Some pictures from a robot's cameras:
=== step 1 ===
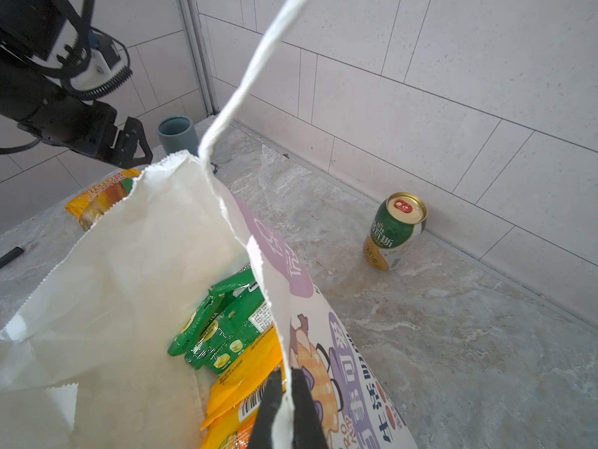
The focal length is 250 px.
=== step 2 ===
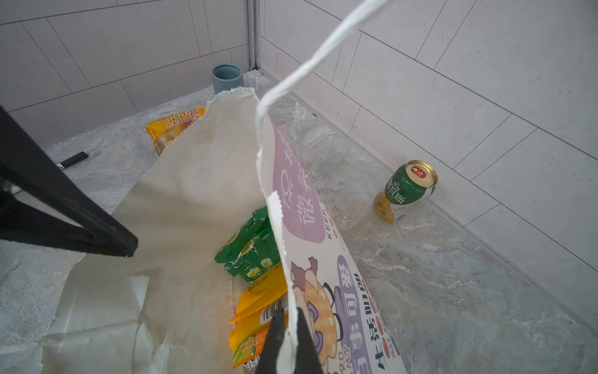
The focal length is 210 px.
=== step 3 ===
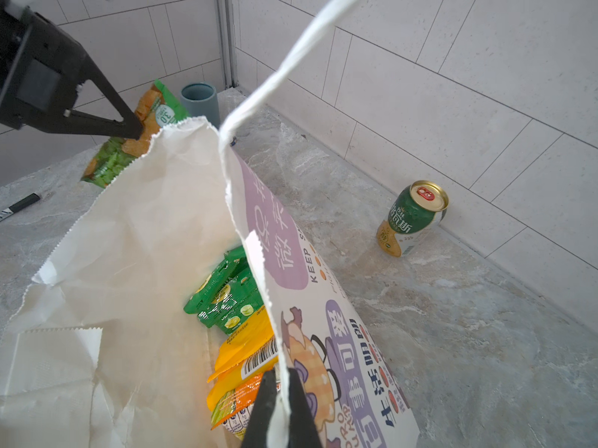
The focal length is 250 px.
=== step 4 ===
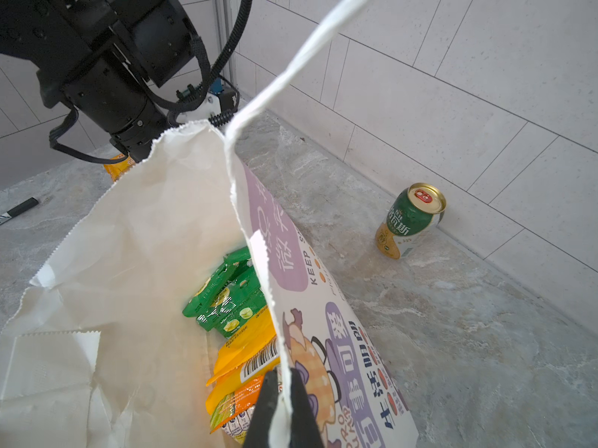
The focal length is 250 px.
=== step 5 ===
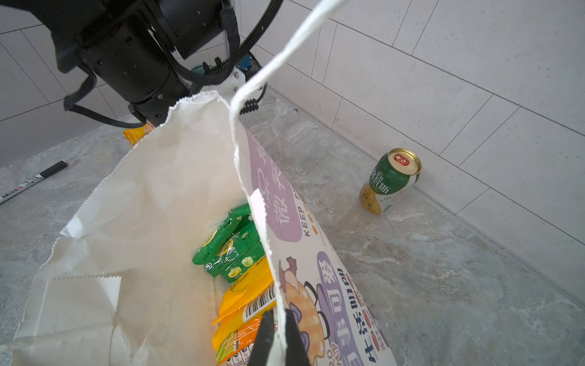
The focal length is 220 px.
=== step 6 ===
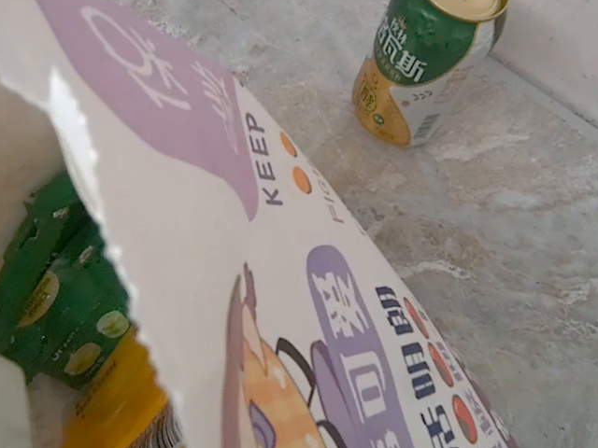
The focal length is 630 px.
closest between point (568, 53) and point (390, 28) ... Point (390, 28).
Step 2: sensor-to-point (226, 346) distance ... 29.0 cm.
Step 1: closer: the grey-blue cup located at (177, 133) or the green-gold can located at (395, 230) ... The green-gold can.
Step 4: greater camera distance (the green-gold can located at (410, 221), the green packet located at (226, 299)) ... The green-gold can.
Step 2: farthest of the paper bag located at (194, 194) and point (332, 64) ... Point (332, 64).
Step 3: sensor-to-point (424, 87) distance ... 42.9 cm.
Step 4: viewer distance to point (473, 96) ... 38.9 cm.
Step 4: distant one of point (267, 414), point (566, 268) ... Point (566, 268).
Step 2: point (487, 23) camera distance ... 29.9 cm.
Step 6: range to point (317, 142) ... 43.7 cm.
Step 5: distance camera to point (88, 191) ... 39.4 cm.
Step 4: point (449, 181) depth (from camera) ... 46.8 cm.
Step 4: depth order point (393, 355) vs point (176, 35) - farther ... Point (393, 355).
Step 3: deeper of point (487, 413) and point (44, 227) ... Point (44, 227).
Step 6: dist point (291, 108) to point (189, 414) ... 38.3 cm.
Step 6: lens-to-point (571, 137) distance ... 48.4 cm.
